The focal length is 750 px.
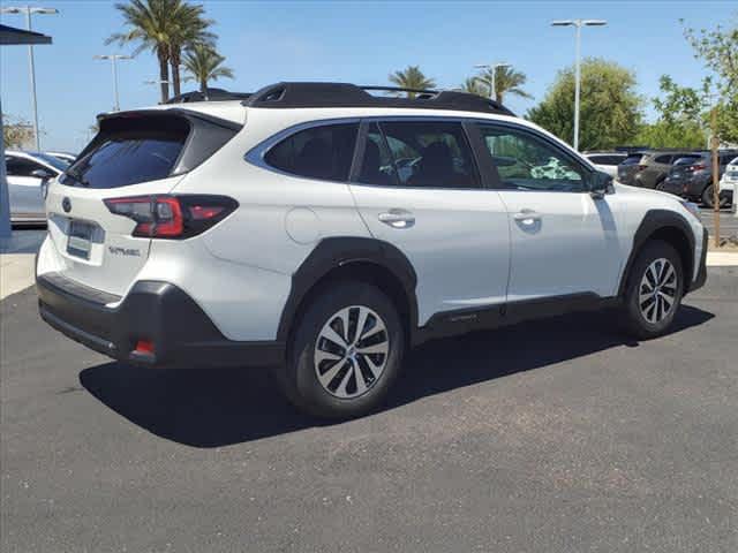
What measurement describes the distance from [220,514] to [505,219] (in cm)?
241

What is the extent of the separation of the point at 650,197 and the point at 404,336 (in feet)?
8.06

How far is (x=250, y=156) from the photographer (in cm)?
364

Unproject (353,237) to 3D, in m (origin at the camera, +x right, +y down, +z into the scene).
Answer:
(-0.08, -0.20, 3.86)

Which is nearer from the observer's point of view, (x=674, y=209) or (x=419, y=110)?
(x=419, y=110)

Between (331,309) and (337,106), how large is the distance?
1108mm

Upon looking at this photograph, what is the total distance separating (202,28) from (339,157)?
31724mm

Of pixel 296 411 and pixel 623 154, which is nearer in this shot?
pixel 296 411

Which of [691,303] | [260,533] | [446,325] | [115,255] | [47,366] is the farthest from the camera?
[691,303]

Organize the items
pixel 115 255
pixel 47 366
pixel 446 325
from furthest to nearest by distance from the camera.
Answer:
pixel 47 366 → pixel 446 325 → pixel 115 255

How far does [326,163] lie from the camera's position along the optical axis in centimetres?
392

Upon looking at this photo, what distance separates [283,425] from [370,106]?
184 cm

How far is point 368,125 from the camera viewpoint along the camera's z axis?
413 cm

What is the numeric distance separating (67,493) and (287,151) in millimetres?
1918

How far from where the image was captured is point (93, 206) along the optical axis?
3.74 m

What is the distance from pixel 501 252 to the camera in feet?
14.7

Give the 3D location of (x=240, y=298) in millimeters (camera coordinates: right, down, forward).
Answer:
(-612, 107, 3549)

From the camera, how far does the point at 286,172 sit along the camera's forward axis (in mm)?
3746

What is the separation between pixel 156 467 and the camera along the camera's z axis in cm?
357

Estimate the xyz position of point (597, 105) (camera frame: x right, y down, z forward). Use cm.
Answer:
(1833, -1371, 5966)

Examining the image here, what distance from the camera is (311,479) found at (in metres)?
3.43

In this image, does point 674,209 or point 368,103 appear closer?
point 368,103

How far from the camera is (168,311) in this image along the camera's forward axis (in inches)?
133
